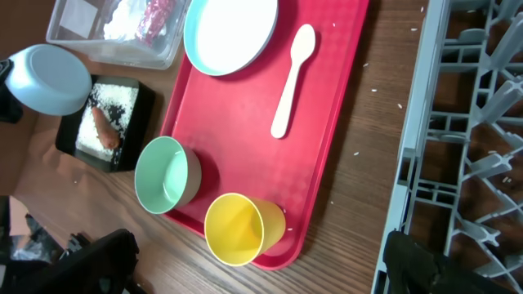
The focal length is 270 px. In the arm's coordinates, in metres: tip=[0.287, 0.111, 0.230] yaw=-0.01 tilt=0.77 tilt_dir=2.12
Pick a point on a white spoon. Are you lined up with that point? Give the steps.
White spoon: at (304, 43)
Spot straight below the gripper: (356, 214)
Offset right in the image ≈ -0.051 m
Offset up in the image ≈ 0.226 m
Image right, in the arm's axes = (cos(yaw), sin(yaw)) = (cos(-0.01), sin(-0.01)) = (1.000, -0.010)
Image up, in the arm's axes = (-sin(yaw), cos(yaw)) = (0.010, 1.000)
Move = offset right × image right + offset up × image up = -0.051 × (1.000, -0.010) + 0.226 × (0.010, 1.000) = (-0.049, 0.227) m
Goal = tip + move = (0.287, 0.111) + (-0.049, 0.227) = (0.238, 0.338) m
Distance to move = √((-0.049)² + 0.227²) = 0.232 m
Lined up (within 0.02 m)? 0.232 ≥ 0.02, so no
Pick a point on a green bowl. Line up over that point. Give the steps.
Green bowl: at (167, 175)
Spot straight below the gripper: (356, 214)
Offset right in the image ≈ -0.303 m
Offset up in the image ≈ 0.057 m
Image right, in the arm's axes = (cos(yaw), sin(yaw)) = (cos(-0.01), sin(-0.01)) = (1.000, -0.010)
Image up, in the arm's axes = (-sin(yaw), cos(yaw)) = (0.010, 1.000)
Move = offset right × image right + offset up × image up = -0.303 × (1.000, -0.010) + 0.057 × (0.010, 1.000) = (-0.302, 0.060) m
Goal = tip + move = (0.287, 0.111) + (-0.302, 0.060) = (-0.015, 0.171) m
Distance to move = √((-0.302)² + 0.060²) = 0.308 m
Lined up to begin with (within 0.02 m)? 0.308 ≥ 0.02, so no
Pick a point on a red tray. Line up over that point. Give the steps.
Red tray: at (262, 167)
Spot straight below the gripper: (356, 214)
Offset right in the image ≈ -0.123 m
Offset up in the image ≈ 0.062 m
Image right, in the arm's axes = (cos(yaw), sin(yaw)) = (cos(-0.01), sin(-0.01)) = (1.000, -0.010)
Image up, in the arm's axes = (-sin(yaw), cos(yaw)) = (0.010, 1.000)
Move = offset right × image right + offset up × image up = -0.123 × (1.000, -0.010) + 0.062 × (0.010, 1.000) = (-0.122, 0.063) m
Goal = tip + move = (0.287, 0.111) + (-0.122, 0.063) = (0.165, 0.174) m
Distance to move = √((-0.122)² + 0.063²) = 0.137 m
Lined up to begin with (within 0.02 m)? 0.137 ≥ 0.02, so no
